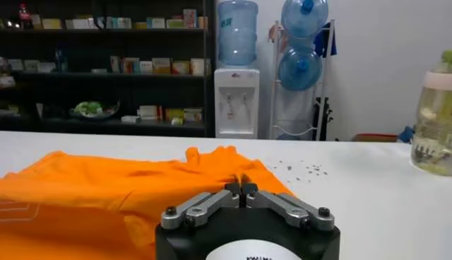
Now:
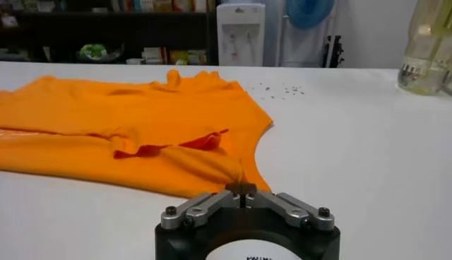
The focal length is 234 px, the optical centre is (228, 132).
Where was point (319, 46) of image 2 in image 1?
[309, 106]
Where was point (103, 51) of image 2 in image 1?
[99, 109]
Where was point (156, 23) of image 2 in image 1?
[153, 84]
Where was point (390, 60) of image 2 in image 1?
[374, 118]
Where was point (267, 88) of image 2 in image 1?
[289, 167]
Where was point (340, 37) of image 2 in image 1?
[327, 98]
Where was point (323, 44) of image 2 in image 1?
[312, 104]
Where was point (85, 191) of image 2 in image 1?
out of view
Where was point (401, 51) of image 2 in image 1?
[383, 111]
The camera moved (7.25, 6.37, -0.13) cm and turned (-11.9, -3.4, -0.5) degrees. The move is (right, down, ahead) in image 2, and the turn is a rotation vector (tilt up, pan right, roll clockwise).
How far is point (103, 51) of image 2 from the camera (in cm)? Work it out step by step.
Same point in image 1: (99, 109)
Lens distortion: small
Corrected for the turn = (99, 109) rotated by (11.9, 3.4, 0.5) degrees = (112, 59)
Disparity in x = 112 - 103 = 9 px, too small to triangulate
Depth ≈ 178.4 cm
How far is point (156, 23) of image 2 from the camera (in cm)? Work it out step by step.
Same point in image 1: (153, 84)
Lens distortion: small
Corrected for the turn = (153, 84) rotated by (11.9, 3.4, 0.5) degrees = (164, 31)
Disparity in x = 164 - 156 = 8 px, too small to triangulate
Depth ≈ 184.5 cm
